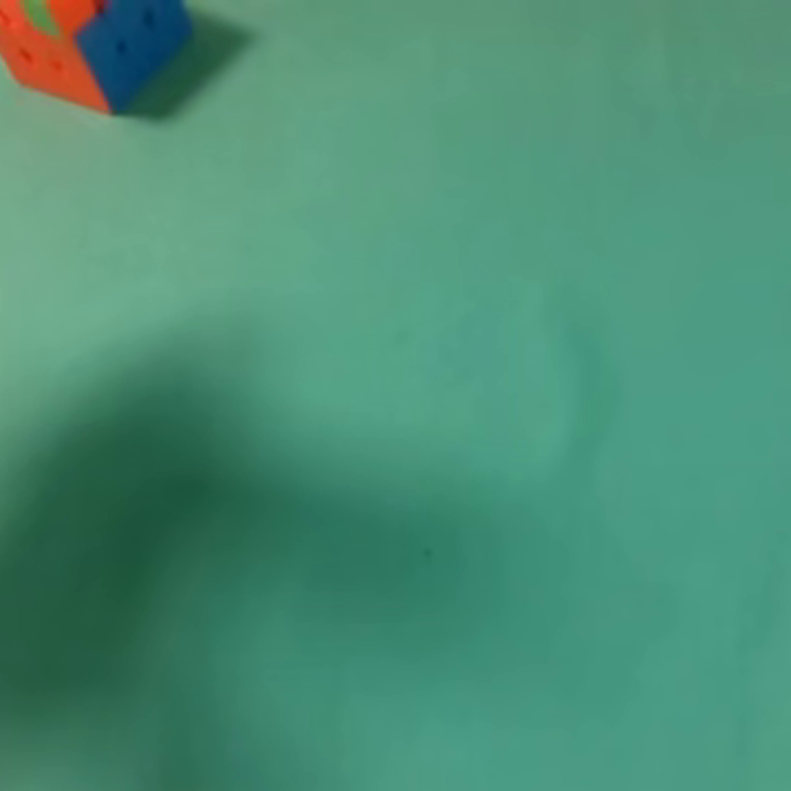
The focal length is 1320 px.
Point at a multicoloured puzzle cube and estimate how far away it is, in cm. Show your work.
Location: (87, 53)
Edge pixels: (1, 56), (172, 56)
Span in the image = 172 − 1 = 171 px
True span ≈ 6.9 cm
Distance = focal length × true span / span in the image = 1320 × 6.9 / 171 = 53.3 cm
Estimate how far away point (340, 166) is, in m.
0.493
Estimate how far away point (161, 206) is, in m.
0.501
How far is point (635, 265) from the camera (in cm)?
43.7
